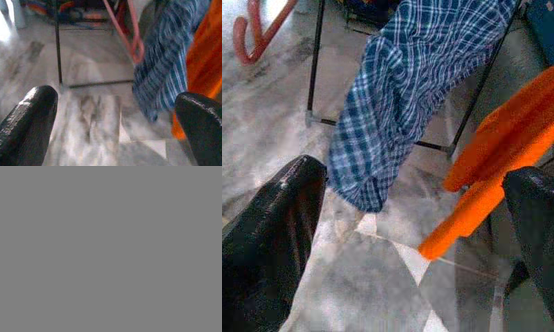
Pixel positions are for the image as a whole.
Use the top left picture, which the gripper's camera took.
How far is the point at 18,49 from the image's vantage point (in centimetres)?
117.9

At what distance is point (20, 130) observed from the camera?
0.206 feet

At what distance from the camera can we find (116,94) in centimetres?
109.4

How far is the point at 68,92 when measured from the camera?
1030mm

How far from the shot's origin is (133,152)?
879 mm

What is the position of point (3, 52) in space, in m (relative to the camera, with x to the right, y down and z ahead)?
(-0.675, -0.187, 1.124)

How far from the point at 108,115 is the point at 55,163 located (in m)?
0.356

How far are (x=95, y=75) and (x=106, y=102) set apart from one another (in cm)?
21.7

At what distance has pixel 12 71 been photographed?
1.048 m

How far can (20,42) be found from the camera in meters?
1.226

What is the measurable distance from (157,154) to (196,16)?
2.230ft

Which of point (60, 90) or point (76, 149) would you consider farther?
point (60, 90)

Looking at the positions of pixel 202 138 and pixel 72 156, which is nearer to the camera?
pixel 202 138

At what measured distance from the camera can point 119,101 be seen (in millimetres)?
1065

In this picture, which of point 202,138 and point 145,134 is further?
point 145,134

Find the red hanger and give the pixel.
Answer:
[133,46]

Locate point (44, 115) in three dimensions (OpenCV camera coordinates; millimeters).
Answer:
(-29, 14, 80)

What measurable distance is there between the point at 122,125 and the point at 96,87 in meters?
0.281
